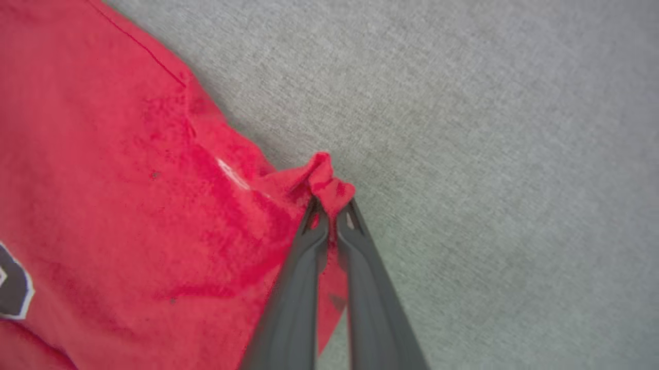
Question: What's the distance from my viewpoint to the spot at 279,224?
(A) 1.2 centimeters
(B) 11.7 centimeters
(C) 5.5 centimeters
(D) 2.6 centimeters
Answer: B

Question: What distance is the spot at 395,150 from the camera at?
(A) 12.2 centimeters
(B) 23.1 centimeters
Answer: A

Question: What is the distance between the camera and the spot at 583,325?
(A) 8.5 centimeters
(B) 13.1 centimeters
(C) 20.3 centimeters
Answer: B

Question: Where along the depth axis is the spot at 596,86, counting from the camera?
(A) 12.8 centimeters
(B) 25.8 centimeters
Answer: A

